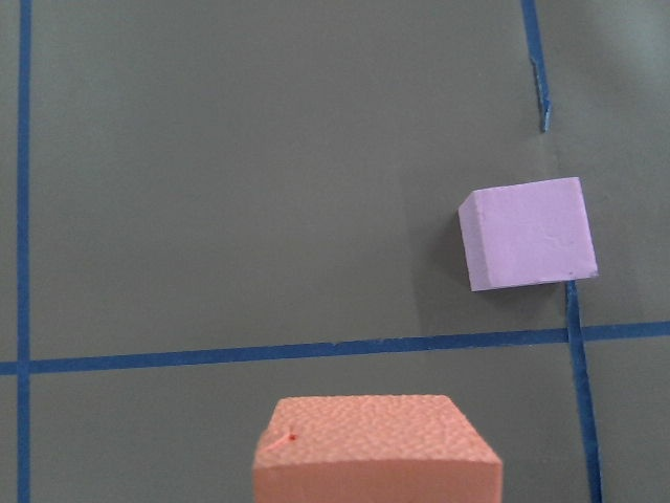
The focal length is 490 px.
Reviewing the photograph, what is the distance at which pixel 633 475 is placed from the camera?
0.32 m

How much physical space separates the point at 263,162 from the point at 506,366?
22.7 cm

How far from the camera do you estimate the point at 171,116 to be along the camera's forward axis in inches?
14.80

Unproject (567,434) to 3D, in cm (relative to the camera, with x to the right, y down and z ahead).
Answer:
(15.7, 12.2, 32.6)

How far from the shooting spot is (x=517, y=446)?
328 mm

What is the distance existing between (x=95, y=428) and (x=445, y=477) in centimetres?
34.0

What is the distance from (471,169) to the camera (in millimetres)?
353

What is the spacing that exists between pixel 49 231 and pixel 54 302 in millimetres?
55

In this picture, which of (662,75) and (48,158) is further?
(48,158)

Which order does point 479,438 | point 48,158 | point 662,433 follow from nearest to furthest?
point 479,438 < point 662,433 < point 48,158

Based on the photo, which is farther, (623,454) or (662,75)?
(662,75)

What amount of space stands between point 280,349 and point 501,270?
0.16m

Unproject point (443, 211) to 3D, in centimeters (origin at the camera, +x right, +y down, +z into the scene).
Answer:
(7.8, -3.1, 35.1)

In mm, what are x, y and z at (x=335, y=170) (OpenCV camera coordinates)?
(0, -62, 361)

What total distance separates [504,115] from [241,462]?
312 millimetres

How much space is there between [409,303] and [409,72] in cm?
17.2

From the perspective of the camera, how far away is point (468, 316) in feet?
1.12

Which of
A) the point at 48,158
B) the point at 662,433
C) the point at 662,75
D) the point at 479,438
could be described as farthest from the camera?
the point at 48,158

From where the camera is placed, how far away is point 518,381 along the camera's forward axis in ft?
1.09

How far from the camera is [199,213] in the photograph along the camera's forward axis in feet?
1.20

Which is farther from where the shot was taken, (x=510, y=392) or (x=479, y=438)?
(x=510, y=392)

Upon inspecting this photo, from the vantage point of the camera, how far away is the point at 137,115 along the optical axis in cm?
37.8

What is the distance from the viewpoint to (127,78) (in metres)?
0.38
